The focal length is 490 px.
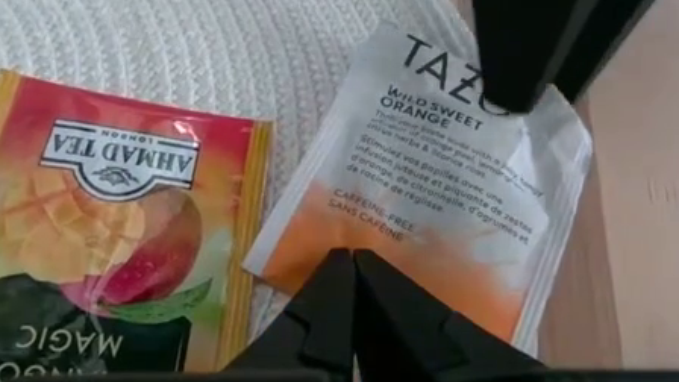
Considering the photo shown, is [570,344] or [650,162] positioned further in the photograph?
[650,162]

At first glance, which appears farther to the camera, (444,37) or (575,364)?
(444,37)

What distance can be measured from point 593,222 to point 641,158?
0.024m

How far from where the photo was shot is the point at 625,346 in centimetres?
9.8

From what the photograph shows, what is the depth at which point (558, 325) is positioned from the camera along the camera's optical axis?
97 mm

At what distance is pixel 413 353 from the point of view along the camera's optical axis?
0.064 m

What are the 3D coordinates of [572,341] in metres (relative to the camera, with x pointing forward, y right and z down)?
(0.096, 0.044, 0.029)

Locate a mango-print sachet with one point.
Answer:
[76, 258]

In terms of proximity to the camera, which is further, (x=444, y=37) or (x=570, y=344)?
(x=444, y=37)

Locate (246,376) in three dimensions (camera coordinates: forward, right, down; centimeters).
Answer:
(3.4, -0.7, 1.3)

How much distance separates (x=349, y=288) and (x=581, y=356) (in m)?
0.047

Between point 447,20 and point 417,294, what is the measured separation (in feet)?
0.233

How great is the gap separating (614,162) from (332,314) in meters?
0.080

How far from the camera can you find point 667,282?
10.6cm

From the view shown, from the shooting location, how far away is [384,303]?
0.258 ft

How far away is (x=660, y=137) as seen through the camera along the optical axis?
122 mm

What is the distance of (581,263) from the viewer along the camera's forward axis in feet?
0.338

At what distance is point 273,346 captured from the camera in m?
0.063
